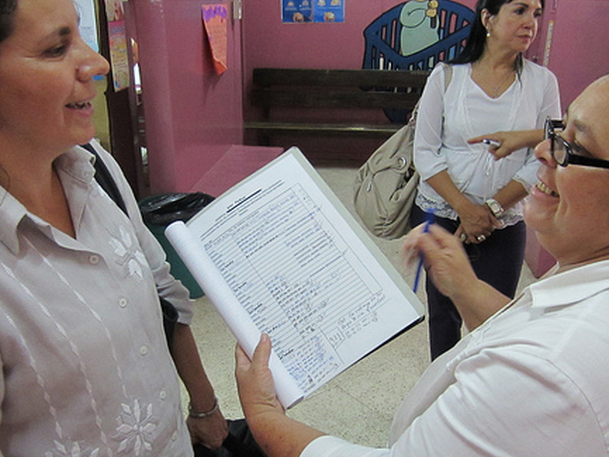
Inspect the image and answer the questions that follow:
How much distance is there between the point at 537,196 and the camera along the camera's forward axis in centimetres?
102

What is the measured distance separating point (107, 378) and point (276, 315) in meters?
0.32

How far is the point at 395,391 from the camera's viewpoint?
8.73 feet

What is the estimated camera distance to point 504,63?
2.17m

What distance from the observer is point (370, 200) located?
7.86ft

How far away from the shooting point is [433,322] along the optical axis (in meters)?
2.34

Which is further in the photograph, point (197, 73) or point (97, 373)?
point (197, 73)

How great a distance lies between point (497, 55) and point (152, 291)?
1.63 meters

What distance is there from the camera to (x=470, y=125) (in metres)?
2.13

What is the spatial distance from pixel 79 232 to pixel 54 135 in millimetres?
162

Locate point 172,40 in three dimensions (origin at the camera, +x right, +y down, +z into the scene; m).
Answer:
(-0.78, -1.11, 3.53)

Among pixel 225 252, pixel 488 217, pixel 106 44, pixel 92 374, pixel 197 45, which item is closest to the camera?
pixel 92 374

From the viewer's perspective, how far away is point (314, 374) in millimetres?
1064

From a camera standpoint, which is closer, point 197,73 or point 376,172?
point 376,172

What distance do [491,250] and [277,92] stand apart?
14.4 ft

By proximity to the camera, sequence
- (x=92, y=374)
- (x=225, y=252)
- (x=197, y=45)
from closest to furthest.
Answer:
(x=92, y=374) < (x=225, y=252) < (x=197, y=45)

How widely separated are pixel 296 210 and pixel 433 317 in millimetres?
1356

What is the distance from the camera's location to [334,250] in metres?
1.12

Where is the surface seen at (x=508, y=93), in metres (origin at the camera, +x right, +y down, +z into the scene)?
(0.72, -0.47, 2.13)

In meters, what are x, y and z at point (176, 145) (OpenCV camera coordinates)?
(-0.80, -0.51, 3.68)

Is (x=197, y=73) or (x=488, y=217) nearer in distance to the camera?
(x=488, y=217)

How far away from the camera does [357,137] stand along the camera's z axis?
6.26 metres

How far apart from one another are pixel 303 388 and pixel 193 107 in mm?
3230
